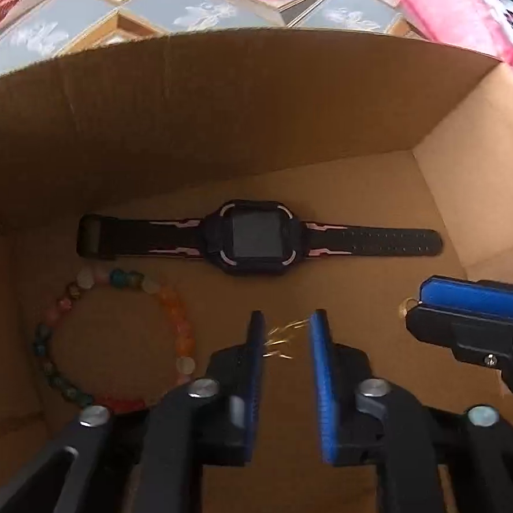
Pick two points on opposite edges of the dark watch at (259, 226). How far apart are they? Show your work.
Physical span ~ 3.9 cm
Endpoints: (259, 201), (259, 272)
Span in pixels = 272 - 201 = 71 px
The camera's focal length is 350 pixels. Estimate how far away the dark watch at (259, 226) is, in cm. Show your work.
Depth = focal length * physical span / span in pixels = 350 * 3.9 / 71 = 19.2 cm
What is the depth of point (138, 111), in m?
0.126
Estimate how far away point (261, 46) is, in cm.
11.9
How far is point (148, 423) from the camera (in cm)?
6.6
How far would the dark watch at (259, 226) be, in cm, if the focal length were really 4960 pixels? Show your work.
Depth = focal length * physical span / span in pixels = 4960 * 3.9 / 71 = 272.5 cm
